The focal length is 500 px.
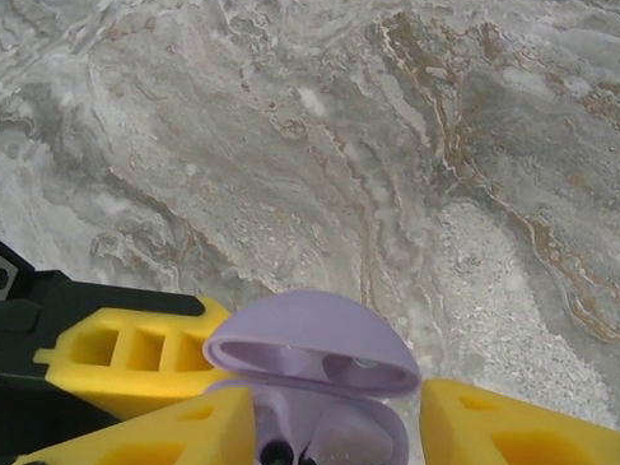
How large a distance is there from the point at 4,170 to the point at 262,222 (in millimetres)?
297

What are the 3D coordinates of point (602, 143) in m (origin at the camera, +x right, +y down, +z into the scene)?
(0.183, -0.056, 0.299)

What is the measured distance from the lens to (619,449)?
0.063 meters

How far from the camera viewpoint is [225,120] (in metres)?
0.412

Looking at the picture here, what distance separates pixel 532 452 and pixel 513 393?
239mm

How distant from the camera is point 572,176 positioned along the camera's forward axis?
30.2 centimetres

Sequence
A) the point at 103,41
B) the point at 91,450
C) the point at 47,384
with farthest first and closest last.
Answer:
the point at 103,41 → the point at 47,384 → the point at 91,450

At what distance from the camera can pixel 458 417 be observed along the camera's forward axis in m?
0.074

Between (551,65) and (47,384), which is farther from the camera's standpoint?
(551,65)

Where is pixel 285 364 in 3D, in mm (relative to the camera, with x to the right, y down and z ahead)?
(-5, 29, 111)

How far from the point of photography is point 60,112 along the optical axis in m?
0.489

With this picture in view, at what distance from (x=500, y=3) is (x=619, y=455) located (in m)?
0.358

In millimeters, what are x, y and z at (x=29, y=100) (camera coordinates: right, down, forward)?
(-285, -135, 511)

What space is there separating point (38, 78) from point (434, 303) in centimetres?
45.7

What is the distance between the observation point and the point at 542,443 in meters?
0.071

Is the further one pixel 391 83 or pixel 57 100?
pixel 57 100

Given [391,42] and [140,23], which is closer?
[391,42]

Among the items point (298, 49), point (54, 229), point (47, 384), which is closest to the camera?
point (47, 384)

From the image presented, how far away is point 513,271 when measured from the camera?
30.2 centimetres

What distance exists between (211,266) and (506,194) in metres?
0.218

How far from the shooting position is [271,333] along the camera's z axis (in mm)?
98

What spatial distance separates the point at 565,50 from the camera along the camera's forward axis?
321mm

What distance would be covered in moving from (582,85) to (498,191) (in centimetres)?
8.9
